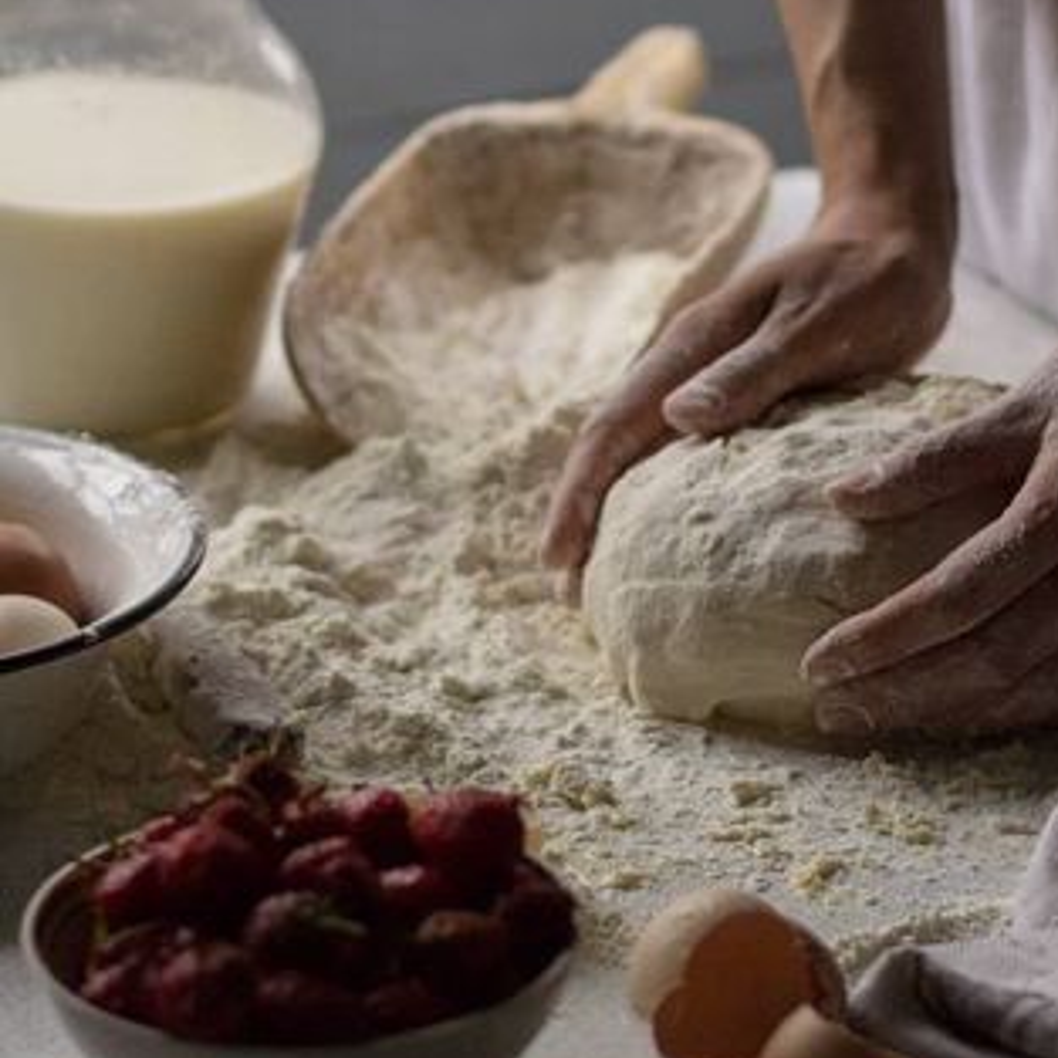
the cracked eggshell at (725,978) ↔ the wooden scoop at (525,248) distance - 55cm
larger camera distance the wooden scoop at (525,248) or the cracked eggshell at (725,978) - the wooden scoop
